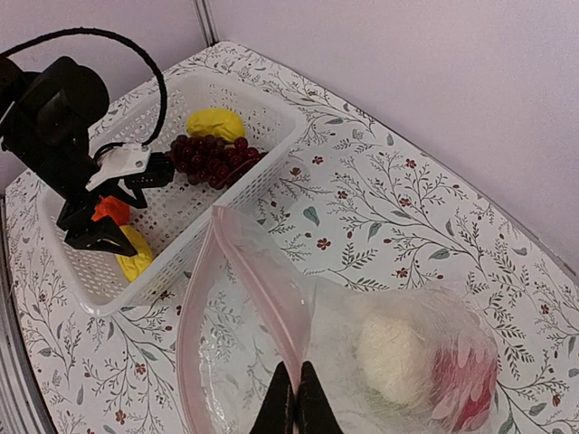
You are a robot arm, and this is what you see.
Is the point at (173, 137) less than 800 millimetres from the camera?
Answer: yep
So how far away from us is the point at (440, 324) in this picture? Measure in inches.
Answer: 11.4 inches
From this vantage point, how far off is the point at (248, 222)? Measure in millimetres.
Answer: 417 millimetres
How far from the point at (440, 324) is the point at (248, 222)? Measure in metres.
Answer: 0.273 metres
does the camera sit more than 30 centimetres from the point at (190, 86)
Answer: yep
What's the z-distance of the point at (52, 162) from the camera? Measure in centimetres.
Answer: 24.3 centimetres
